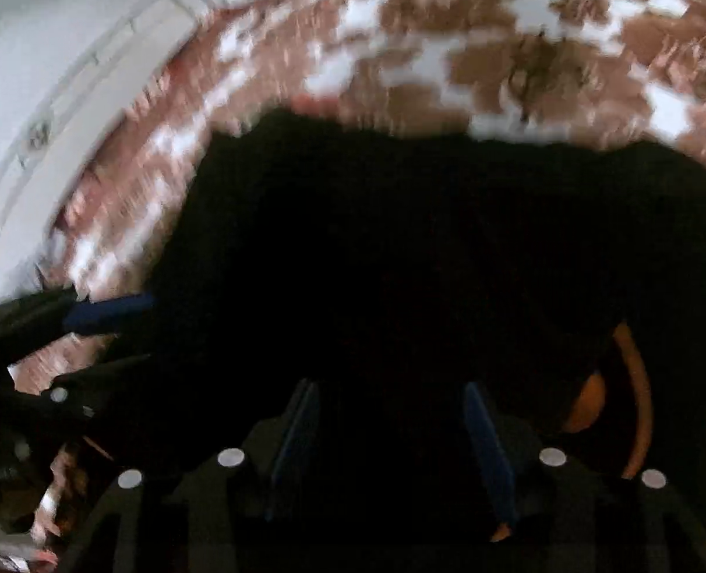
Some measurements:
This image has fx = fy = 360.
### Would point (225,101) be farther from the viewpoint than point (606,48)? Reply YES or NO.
YES.

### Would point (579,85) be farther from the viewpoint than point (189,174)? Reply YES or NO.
NO.

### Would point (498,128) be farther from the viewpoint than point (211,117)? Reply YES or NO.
NO.

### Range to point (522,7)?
13.0 inches.

